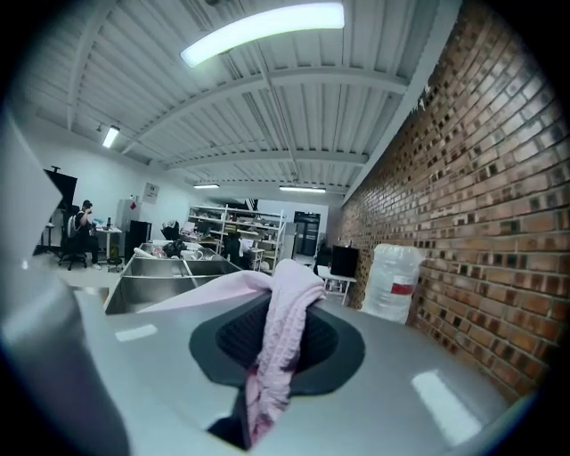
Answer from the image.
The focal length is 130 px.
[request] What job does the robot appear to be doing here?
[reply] It seems to be handling a piece of pink fabric.
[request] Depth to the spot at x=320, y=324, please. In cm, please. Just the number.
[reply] 6.5
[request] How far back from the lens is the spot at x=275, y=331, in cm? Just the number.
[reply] 7.5
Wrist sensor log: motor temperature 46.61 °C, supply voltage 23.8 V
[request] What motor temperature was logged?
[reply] The motor temperature was logged as 46.61 °C.
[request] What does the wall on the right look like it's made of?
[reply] Reddish-brown bricks
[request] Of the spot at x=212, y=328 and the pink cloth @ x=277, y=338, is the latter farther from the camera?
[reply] Yes.
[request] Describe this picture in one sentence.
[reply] A fisheye view of a workshop-like room shows a pink cloth draped over a dark holder on a grey surface, with metal bins, shelves, a seated person and a brick wall beyond.
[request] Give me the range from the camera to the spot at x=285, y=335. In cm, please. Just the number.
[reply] 7.3
